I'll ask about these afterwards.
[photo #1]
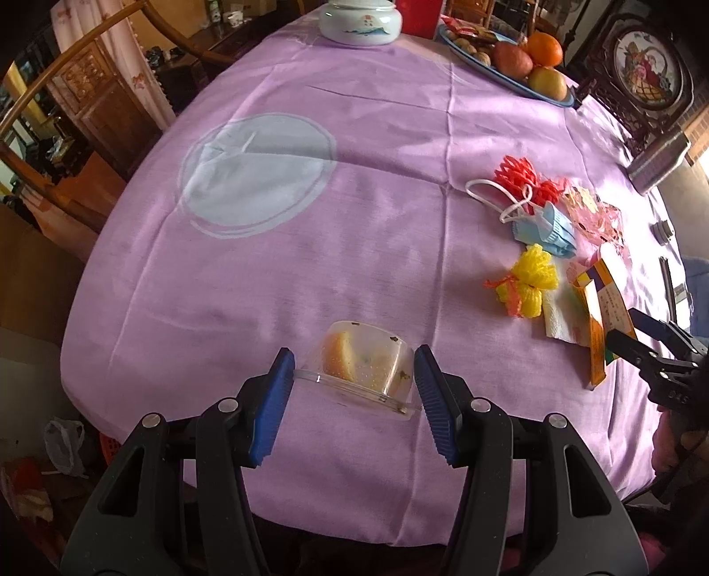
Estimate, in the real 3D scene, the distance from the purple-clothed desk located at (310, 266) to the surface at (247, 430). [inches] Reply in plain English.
Roughly 5.6 inches.

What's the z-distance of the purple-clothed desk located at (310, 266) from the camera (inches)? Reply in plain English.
7.9 inches, roughly.

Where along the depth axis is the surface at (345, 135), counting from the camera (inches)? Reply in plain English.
The surface at (345, 135) sits about 9.6 inches away.

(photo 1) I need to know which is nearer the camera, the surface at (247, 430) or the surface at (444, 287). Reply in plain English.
Going with the surface at (247, 430).

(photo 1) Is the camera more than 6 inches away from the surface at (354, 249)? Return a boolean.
True

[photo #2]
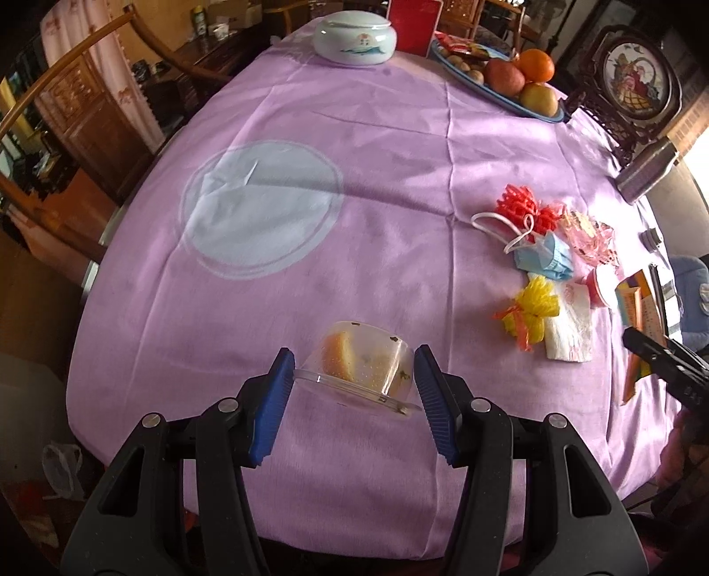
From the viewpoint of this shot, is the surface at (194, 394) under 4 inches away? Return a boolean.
False

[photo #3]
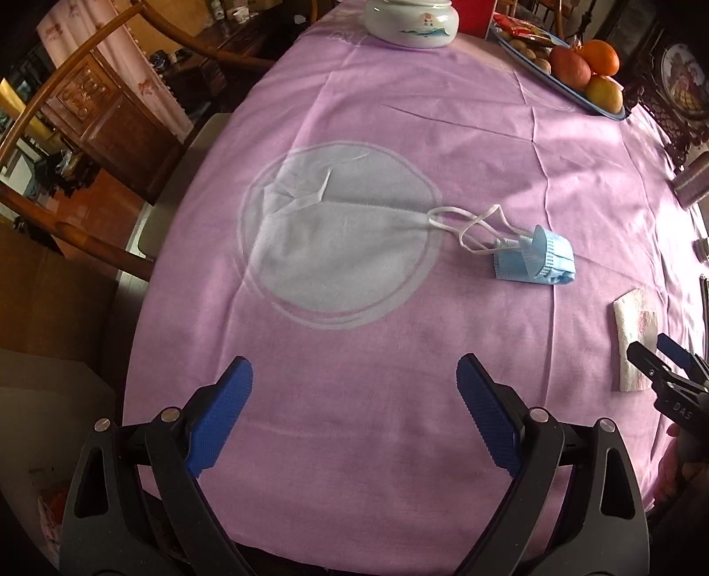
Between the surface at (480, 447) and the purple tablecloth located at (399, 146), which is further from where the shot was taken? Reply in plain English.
I think the purple tablecloth located at (399, 146).

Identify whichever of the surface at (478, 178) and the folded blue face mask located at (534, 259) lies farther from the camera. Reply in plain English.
My answer is the surface at (478, 178).

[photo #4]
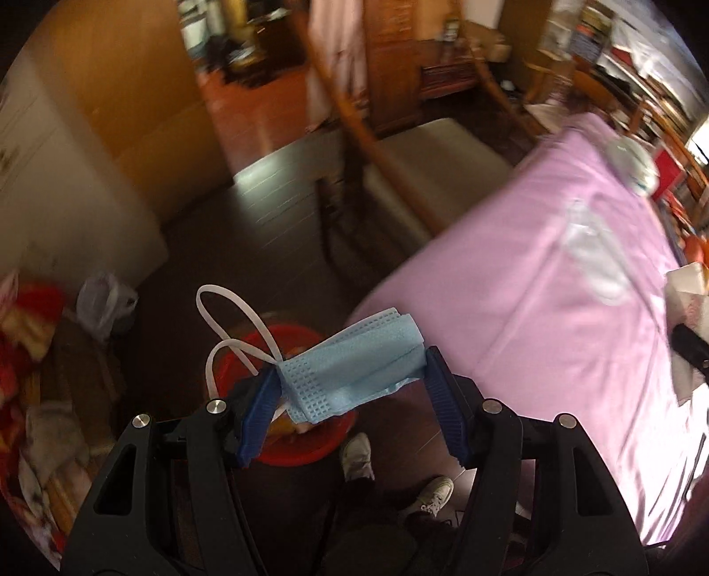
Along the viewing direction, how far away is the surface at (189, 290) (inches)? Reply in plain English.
40.5 inches.

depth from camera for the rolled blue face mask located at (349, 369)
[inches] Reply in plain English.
4.1 inches from the camera.

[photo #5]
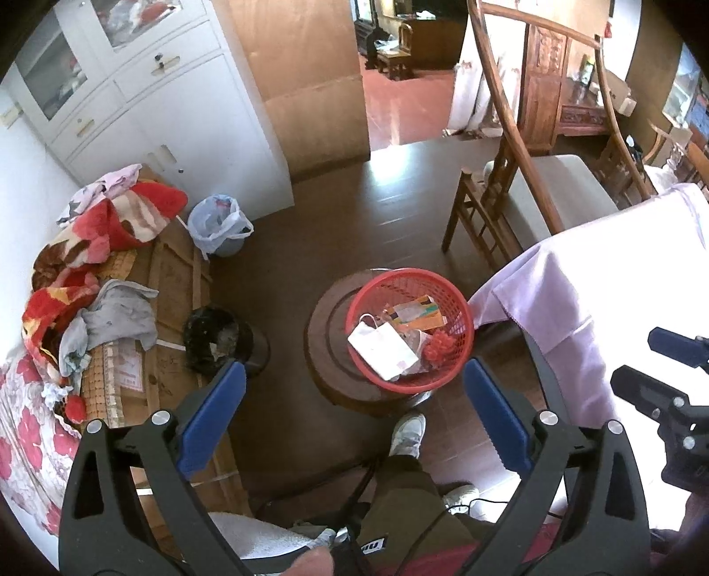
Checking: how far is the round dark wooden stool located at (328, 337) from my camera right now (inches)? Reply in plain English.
24.5 inches from the camera.

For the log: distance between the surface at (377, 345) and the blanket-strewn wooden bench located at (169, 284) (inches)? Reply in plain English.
About 31.6 inches, straight-line.

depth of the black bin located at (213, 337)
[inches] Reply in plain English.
Somewhere near 37.5 inches.

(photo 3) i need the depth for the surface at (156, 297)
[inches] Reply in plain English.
It's about 7.1 inches away.

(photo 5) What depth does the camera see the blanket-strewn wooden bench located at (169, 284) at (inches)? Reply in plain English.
I'd estimate 31.9 inches.

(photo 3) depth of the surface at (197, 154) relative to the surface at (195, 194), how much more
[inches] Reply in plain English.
13.9 inches behind.

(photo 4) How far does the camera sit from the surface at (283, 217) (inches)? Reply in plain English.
About 47.3 inches.

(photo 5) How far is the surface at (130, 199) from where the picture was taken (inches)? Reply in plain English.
About 23.8 inches from the camera.

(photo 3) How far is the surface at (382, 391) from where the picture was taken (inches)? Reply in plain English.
The camera is 6.6 inches from the surface at (382, 391).

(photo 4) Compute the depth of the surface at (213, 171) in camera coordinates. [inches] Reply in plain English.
It's roughly 51.1 inches from the lens.

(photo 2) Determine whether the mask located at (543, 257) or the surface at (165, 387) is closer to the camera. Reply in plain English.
That would be the surface at (165, 387).

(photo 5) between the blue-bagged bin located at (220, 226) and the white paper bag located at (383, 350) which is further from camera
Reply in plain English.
The more distant is the blue-bagged bin.

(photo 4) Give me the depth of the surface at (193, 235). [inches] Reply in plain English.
The camera is 45.4 inches from the surface at (193, 235).

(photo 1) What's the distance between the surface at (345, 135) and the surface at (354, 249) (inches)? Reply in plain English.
Around 5.0 inches.

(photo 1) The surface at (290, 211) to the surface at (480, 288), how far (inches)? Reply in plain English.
Around 6.5 inches, point to point.

